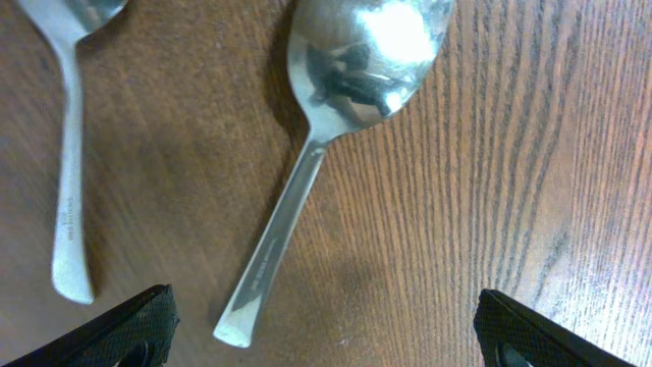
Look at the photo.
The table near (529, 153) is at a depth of one hundred fifteen millimetres.
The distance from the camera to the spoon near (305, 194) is one hundred twenty-seven millimetres.
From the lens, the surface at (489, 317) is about eighty-eight millimetres away.
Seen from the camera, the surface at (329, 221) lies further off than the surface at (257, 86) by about twenty millimetres.
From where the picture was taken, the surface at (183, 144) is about one hundred twenty-four millimetres away.
